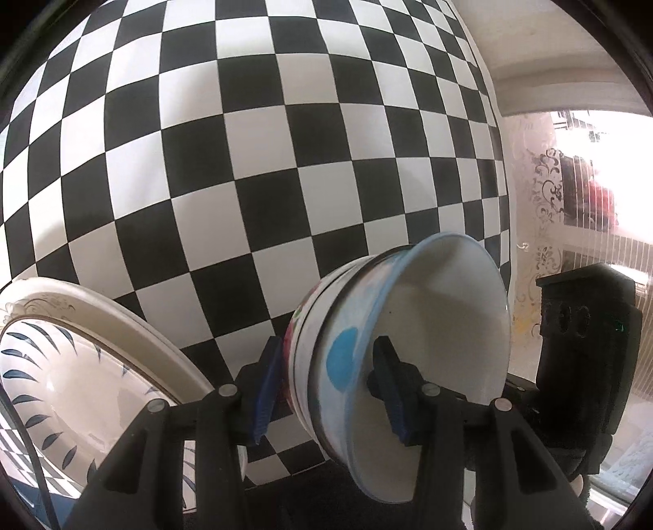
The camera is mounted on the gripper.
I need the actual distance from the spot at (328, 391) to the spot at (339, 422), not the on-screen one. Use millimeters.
12
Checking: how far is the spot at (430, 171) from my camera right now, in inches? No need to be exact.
7
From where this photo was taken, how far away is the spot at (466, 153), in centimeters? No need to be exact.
20
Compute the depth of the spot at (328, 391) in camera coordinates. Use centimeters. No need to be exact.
8
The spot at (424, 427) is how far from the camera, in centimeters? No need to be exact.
6
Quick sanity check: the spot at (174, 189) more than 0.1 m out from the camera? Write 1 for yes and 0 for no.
1
